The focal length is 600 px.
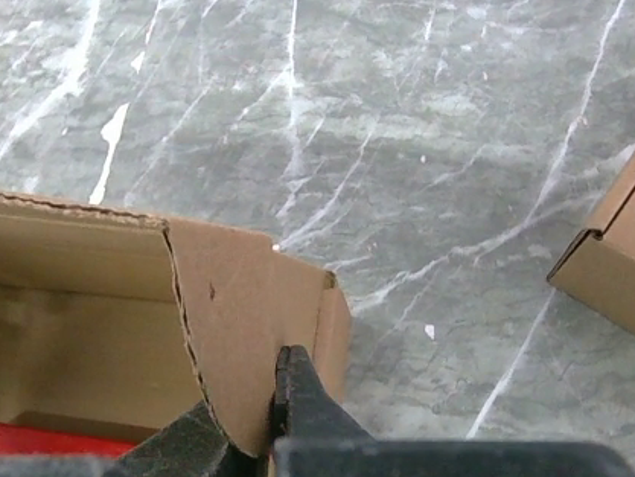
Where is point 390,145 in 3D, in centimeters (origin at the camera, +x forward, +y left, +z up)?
(26.9, -3.2, 4.1)

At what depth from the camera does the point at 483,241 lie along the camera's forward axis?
0.249 metres

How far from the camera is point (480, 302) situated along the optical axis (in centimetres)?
24.1

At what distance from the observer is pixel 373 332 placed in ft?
0.797

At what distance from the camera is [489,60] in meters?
0.276

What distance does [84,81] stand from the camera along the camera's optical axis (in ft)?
1.004

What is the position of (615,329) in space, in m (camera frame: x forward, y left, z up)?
(0.230, -0.115, -0.035)

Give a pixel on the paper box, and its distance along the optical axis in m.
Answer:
[75, 334], 0.255 m

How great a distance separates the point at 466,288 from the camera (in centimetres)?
24.4

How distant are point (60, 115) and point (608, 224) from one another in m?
0.254

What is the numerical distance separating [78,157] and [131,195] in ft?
0.122

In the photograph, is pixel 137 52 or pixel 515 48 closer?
pixel 515 48

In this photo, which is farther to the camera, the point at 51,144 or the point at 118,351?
the point at 51,144

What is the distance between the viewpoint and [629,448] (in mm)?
215

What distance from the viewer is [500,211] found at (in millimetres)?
252

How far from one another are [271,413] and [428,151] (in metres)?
0.188

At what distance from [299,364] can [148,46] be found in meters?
0.234
